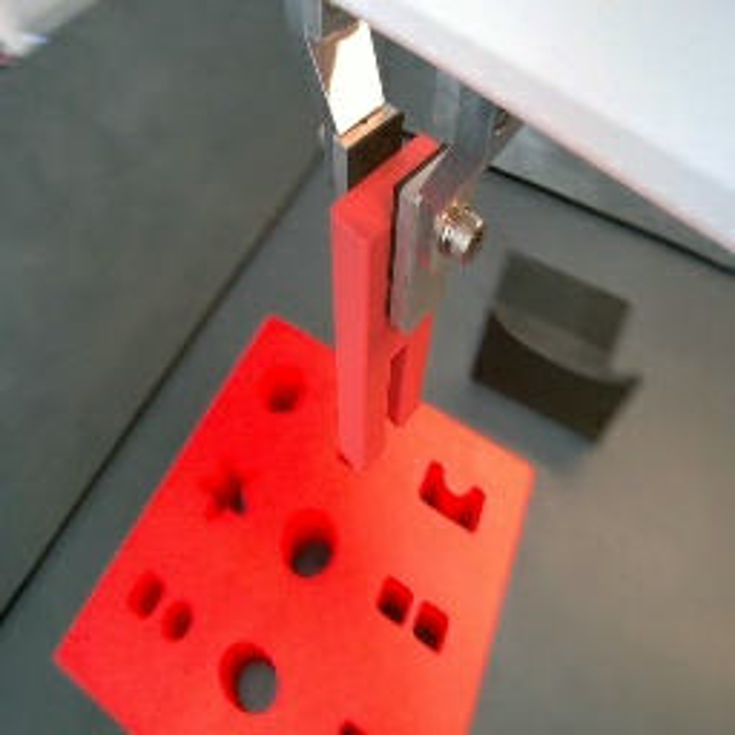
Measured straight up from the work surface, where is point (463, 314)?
0.0 inches
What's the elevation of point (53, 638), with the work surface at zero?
0.0 inches
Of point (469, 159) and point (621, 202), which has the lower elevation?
point (621, 202)
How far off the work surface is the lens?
13.5 inches
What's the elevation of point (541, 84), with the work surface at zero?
12.0 inches
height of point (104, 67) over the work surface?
5.5 inches
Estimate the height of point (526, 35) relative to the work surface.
12.2 inches
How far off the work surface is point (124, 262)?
2.6 inches
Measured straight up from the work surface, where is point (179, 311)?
0.7 inches
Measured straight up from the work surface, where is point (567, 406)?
0.9 inches
